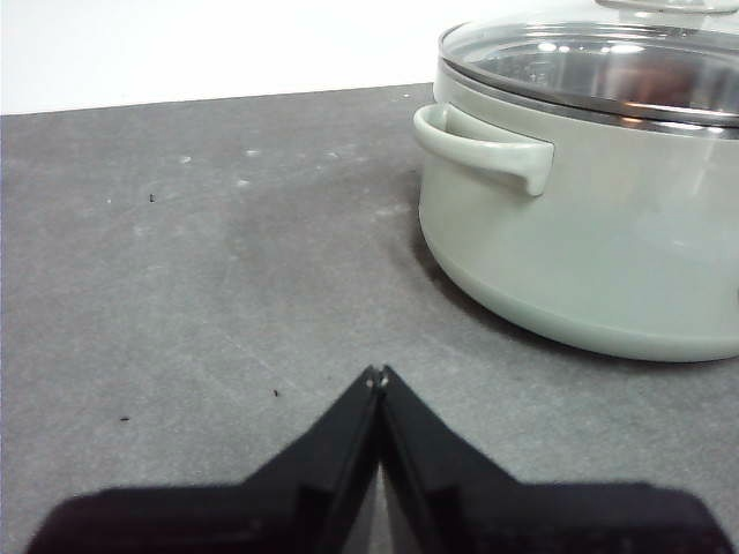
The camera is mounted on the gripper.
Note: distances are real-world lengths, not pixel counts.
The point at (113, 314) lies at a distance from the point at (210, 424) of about eleven centimetres.
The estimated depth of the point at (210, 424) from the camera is twenty-five centimetres.
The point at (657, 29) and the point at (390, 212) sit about twenty-three centimetres from each other.
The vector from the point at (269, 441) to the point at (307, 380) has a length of four centimetres.
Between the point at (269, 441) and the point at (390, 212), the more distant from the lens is the point at (390, 212).
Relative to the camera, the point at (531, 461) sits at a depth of twenty-three centimetres.
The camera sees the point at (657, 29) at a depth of thirty-seven centimetres.
